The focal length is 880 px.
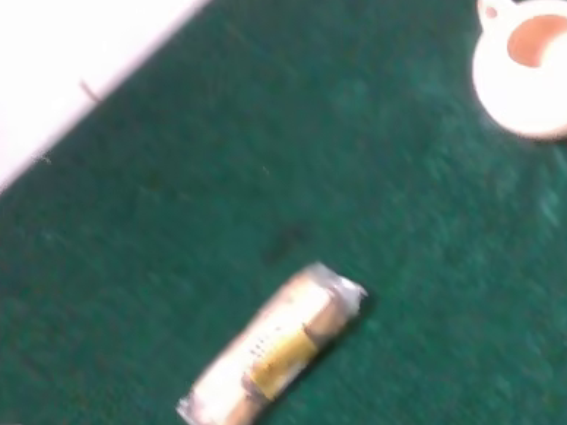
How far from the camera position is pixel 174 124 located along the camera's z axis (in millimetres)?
715

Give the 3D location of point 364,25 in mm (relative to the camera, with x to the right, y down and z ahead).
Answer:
(65, -148, 714)

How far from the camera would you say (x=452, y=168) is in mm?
611

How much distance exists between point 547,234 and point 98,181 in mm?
343

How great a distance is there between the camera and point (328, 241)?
601 mm

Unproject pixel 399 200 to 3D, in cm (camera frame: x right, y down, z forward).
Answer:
(8.0, -0.8, 60.7)

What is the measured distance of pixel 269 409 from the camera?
1.768 feet

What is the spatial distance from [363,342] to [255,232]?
12.3 cm

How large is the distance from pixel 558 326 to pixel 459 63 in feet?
0.753

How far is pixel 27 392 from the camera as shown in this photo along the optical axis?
0.589 meters

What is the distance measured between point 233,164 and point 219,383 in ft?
0.632

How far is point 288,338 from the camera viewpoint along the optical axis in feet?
1.771

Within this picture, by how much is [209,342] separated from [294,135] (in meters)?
0.180

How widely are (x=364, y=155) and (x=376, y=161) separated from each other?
0.45 inches

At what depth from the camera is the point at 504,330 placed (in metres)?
0.528

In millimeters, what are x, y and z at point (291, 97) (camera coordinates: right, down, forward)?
(6, -89, 693)

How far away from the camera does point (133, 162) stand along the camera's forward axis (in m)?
0.701

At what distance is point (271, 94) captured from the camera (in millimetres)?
702
